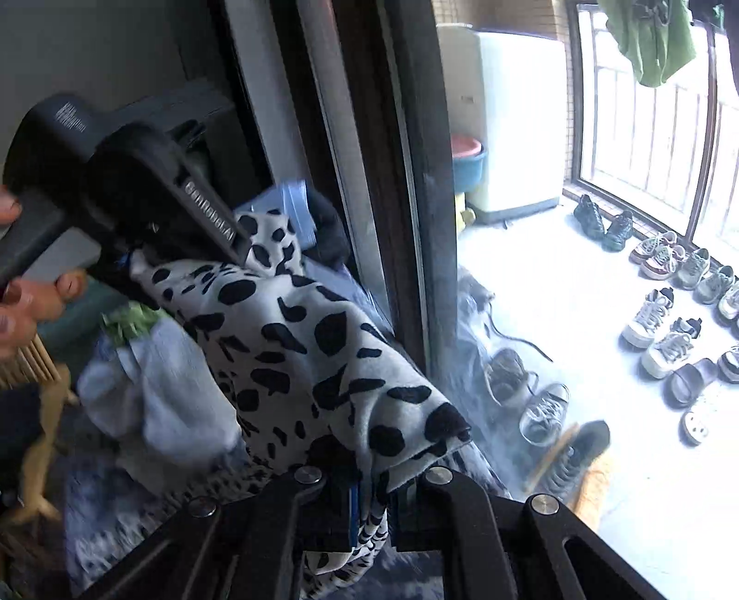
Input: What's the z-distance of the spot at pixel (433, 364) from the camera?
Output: Around 19.8 inches.
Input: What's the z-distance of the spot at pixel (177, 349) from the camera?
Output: Around 15.7 inches.
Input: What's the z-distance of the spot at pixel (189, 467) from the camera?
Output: Around 14.5 inches.
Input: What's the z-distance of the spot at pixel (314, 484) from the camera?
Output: Around 2.5 inches.
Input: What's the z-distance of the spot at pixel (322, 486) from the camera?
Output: Around 2.6 inches.
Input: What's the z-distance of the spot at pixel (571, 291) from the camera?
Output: Around 42.0 inches.
